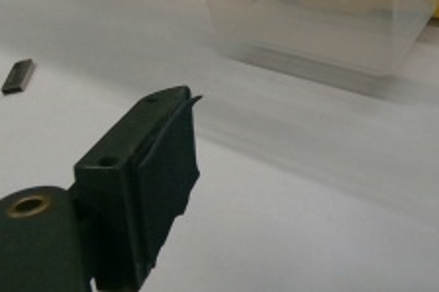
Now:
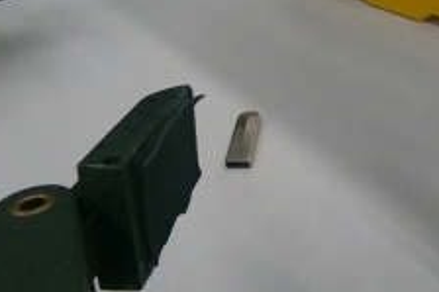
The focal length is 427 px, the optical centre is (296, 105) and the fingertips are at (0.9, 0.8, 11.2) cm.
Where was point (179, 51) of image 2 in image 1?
out of view
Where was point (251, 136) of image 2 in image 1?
[24, 73]
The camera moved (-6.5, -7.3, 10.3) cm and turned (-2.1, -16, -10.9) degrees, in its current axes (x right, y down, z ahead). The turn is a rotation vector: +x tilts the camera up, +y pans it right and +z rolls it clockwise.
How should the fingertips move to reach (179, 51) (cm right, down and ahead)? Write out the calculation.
In image 1: out of view, so can't triangulate
Depth ≈ 29.5 cm
Right of the camera = (x - centre x) · depth / focal length = (179 - 296) · 29.5 / 427 = -8.1 cm
Down from the camera = (y - centre y) · depth / focal length = (51 - 105) · 29.5 / 427 = -3.7 cm
From the fingertips = (right, down, depth) - fingertips = (-8.1, -3.7, 29.5) - (0.9, 0.8, 11.2) = (-9.0, -4.5, 18.3) cm
Would the fingertips close on that exact spot? no
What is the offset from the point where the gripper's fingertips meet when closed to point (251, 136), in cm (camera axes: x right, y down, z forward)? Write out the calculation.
In image 1: (24, 73)
Lens distortion: small
Corrected for the turn = (24, 73) rotated by (2.1, 16, 10.9) degrees = (179, 27)
Parallax in y = 27 - 136 = -109 px
Pixels from centre = 27 - 105 = -78 px
Depth = (focal length · move down - pixels from centre · move ahead) / parallax = (427 · (-7.3) - (-78) · 10.3) / (-109) = (-3117.1 - (-803.4)) / (-109) = -2313.7 / (-109) = 21.2 cm
Right of the camera = (x - centre x) · depth / focal length = (251 - 296) · 21.2 / 427 = -2.2 cm
Down from the camera = (y - centre y) · depth / focal length = (136 - 105) · 21.2 / 427 = 1.5 cm
From the fingertips = (right, down, depth) - fingertips = (-2.2, 1.5, 21.2) - (0.9, 0.8, 11.2) = (-3.1, 0.7, 10.0) cm
Would the fingertips close on that exact spot? no
